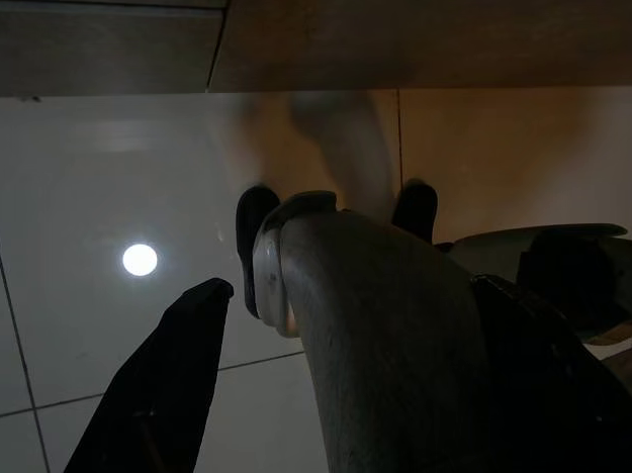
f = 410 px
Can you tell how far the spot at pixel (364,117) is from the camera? 24.0 inches
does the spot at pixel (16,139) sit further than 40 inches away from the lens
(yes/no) no
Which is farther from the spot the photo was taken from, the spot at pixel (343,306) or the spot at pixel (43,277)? the spot at pixel (43,277)
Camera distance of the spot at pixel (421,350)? 4.3 inches
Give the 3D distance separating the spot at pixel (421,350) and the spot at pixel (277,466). 25.5 inches
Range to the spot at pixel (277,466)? 25.7 inches
